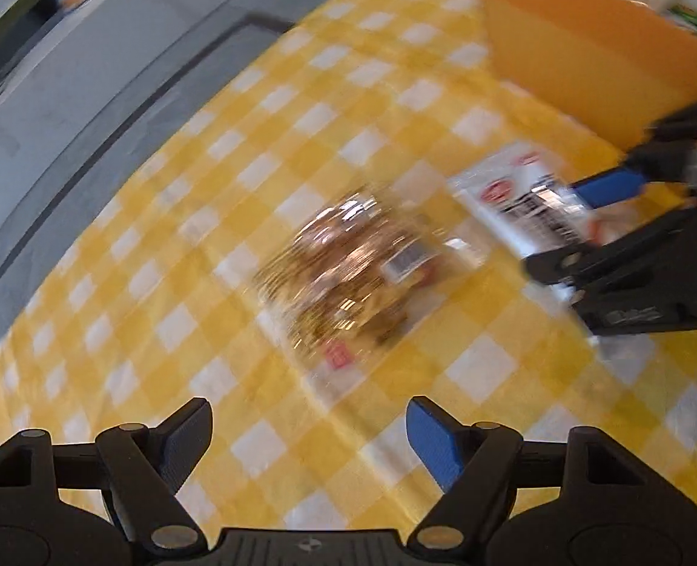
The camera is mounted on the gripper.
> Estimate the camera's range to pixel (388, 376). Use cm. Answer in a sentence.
In camera coordinates, pixel (388, 376) has a depth of 25.1 centimetres.
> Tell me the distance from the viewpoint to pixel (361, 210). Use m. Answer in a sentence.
Seen from the camera, pixel (361, 210) lies at a depth of 0.264 metres.
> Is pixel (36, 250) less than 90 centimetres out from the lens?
no
